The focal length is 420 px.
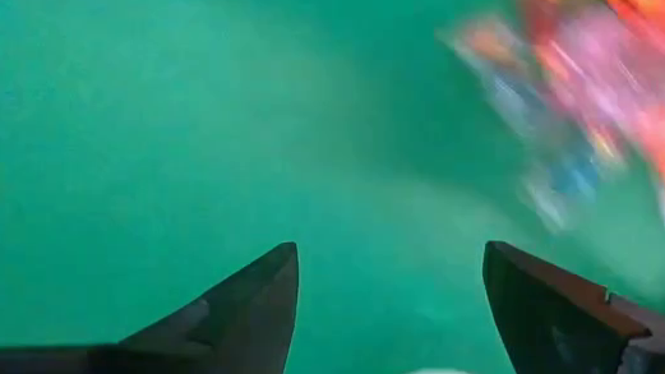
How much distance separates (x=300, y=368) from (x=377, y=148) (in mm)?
163

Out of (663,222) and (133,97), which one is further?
(133,97)

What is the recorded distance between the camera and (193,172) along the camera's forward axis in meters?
0.280

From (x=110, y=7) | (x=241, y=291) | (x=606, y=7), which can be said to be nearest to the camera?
(x=241, y=291)

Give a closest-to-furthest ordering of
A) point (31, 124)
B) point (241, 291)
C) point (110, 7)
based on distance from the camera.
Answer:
point (241, 291), point (110, 7), point (31, 124)

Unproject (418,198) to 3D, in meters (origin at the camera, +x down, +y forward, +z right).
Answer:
(0.007, 0.251, 0.053)

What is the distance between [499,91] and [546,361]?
0.186 meters

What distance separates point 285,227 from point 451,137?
0.392 ft

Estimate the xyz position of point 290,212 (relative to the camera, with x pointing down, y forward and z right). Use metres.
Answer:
(0.016, 0.270, -0.027)

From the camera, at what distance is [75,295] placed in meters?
0.319

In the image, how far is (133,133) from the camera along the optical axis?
284mm

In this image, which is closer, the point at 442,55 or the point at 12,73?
the point at 442,55

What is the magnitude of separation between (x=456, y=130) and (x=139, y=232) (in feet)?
0.736

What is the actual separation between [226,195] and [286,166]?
1.83 inches

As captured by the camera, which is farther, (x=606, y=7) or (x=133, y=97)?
(x=133, y=97)

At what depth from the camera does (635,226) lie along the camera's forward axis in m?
0.227

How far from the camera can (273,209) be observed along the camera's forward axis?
0.273 metres

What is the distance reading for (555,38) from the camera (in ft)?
0.716

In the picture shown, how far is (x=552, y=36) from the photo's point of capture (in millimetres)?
218

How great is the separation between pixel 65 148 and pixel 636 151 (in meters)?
0.362

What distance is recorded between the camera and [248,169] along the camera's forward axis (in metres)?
0.271

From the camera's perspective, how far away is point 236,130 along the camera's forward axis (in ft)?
0.879

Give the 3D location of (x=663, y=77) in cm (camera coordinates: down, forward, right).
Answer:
(-5.9, 20.9, 17.7)
